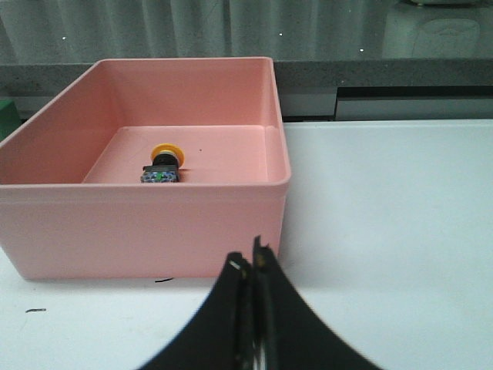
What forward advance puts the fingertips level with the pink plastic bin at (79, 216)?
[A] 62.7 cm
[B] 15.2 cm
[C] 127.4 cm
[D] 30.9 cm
B
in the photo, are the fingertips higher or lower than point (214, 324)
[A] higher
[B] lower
A
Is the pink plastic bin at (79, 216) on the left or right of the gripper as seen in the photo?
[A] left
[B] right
A
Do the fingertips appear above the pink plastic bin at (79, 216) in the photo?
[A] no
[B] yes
A
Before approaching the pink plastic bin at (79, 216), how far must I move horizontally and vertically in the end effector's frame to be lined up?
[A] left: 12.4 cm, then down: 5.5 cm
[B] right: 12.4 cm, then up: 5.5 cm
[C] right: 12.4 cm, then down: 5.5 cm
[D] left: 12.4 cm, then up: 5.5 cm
A
